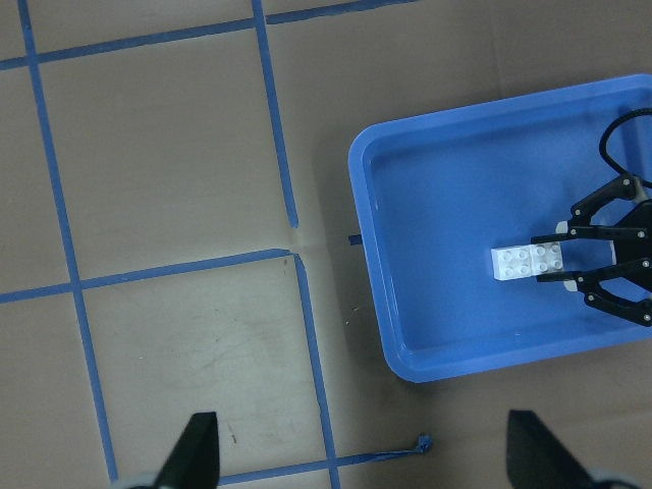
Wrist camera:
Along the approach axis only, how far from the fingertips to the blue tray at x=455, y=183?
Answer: Looks like 0.357 m.
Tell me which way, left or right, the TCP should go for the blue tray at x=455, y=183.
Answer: The answer is right.
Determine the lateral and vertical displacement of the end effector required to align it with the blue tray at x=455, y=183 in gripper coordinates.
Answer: The gripper should go 0.121 m right and 0.085 m up.
